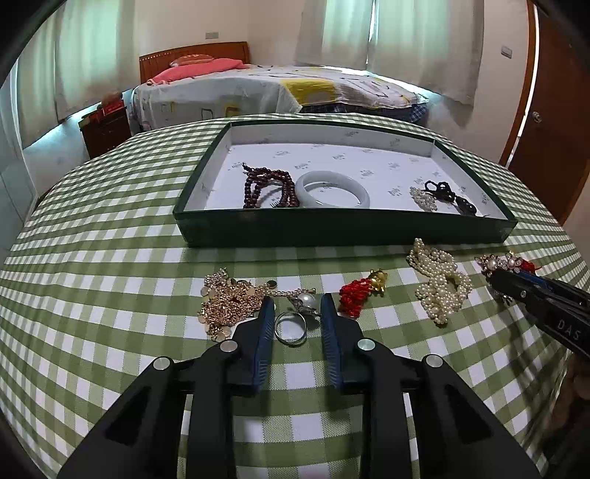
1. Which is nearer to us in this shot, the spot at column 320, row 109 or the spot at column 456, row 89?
The spot at column 320, row 109
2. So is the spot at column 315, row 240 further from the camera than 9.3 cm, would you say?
Yes
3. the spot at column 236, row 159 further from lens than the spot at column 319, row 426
Yes
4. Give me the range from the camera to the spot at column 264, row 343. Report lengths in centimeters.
8.4 cm
